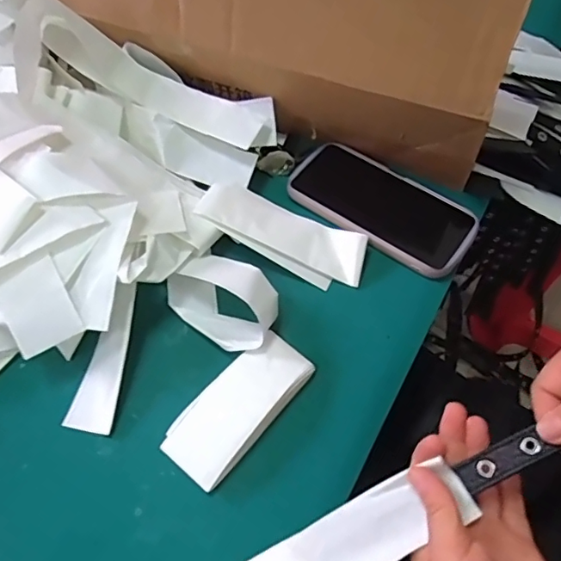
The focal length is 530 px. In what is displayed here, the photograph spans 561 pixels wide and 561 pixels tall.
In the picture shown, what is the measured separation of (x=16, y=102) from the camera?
419 mm

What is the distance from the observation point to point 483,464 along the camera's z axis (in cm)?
31.3

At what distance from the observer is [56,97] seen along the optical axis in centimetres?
47.6

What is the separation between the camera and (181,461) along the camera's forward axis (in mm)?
366

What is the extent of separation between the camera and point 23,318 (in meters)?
0.38

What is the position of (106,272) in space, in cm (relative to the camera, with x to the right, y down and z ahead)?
(-12.9, -0.6, 39.5)

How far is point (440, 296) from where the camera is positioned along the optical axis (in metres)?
0.45

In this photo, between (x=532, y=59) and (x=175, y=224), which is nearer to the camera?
(x=175, y=224)

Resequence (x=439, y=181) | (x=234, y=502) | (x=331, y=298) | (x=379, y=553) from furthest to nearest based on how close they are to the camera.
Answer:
(x=439, y=181) > (x=331, y=298) > (x=234, y=502) > (x=379, y=553)

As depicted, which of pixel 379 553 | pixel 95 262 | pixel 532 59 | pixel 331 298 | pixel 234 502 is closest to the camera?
pixel 379 553

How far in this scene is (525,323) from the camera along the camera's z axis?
1.07m

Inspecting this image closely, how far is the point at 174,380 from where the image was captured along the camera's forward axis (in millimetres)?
411

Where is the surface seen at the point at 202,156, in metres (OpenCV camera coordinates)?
(-0.072, -0.115, 0.490)

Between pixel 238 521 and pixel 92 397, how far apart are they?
141 mm

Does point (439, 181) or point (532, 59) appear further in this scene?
point (532, 59)

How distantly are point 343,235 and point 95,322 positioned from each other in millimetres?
215

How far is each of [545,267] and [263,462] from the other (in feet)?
2.43

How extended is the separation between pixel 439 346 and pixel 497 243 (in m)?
0.35

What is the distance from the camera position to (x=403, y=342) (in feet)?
1.38

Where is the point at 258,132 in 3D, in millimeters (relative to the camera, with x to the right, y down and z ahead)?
(-21, -139, 498)

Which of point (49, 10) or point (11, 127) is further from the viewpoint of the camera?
point (49, 10)

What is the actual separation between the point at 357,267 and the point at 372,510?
0.655ft

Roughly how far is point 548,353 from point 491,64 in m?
0.86
